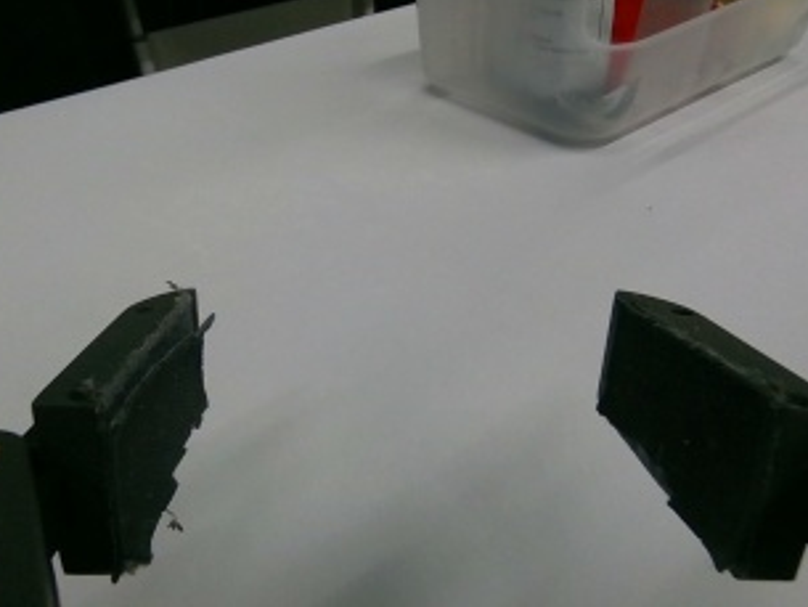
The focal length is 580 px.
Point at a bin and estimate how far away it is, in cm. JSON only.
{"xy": [533, 83], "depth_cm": 27.7}
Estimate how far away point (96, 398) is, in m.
0.066
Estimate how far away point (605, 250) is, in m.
0.220
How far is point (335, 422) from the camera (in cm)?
16.5
